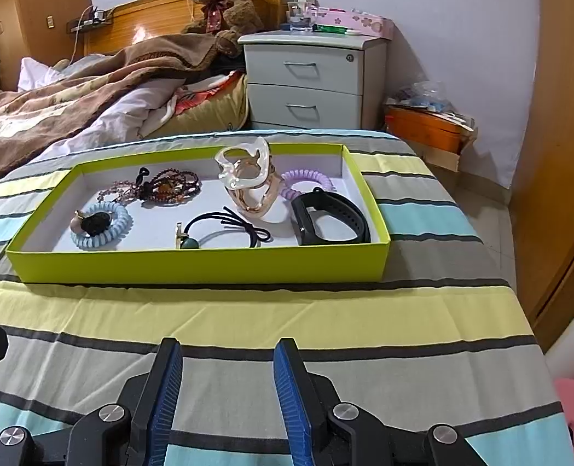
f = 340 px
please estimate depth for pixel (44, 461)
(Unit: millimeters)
Pixel (44, 461) sits about 49 mm away.
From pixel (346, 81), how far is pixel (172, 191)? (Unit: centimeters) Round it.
About 79 cm, straight-line.
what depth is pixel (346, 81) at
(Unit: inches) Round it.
About 36 in from the camera.
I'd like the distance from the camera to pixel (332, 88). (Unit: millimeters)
Approximately 949 mm.
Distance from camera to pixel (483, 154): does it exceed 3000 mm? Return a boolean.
false
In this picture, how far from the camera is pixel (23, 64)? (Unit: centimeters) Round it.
I'd estimate 140 cm.
